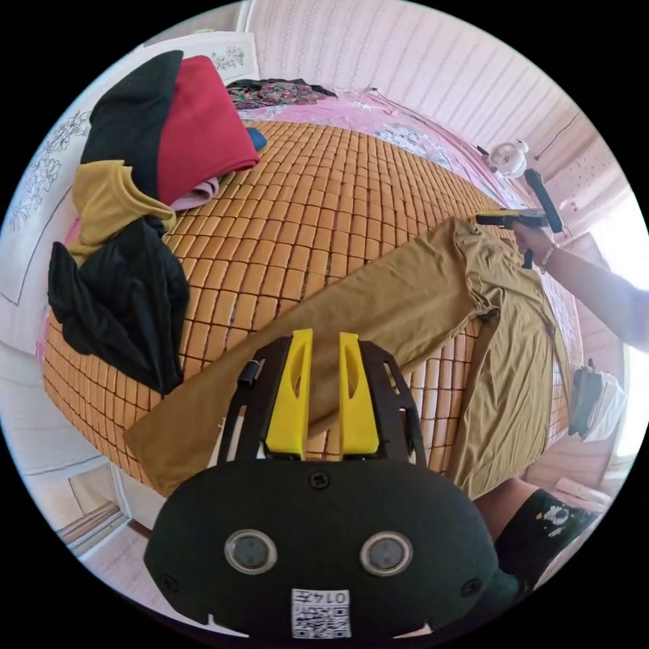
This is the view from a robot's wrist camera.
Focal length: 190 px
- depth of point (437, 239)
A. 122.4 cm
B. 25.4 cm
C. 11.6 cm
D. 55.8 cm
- B. 25.4 cm
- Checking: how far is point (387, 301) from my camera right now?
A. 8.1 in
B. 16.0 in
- A. 8.1 in
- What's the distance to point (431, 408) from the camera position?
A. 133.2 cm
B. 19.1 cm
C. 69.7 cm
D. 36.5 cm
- B. 19.1 cm
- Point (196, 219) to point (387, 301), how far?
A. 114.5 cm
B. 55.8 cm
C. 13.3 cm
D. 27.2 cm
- D. 27.2 cm
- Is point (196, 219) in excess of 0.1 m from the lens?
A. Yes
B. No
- A. Yes
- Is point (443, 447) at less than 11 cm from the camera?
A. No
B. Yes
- A. No
